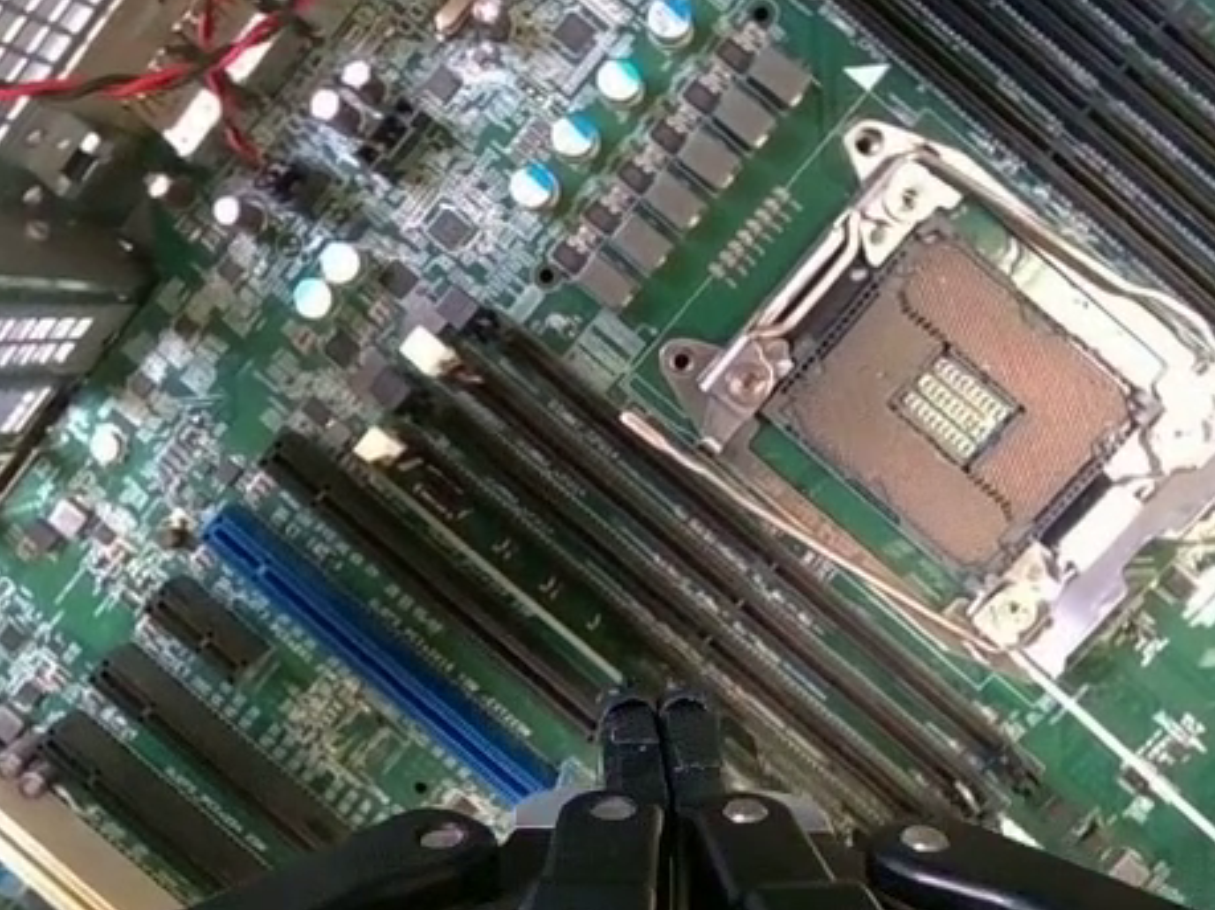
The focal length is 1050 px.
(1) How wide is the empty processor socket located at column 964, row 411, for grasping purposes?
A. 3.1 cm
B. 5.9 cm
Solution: B
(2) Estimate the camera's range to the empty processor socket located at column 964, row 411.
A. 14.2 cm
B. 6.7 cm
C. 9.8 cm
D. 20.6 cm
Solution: D
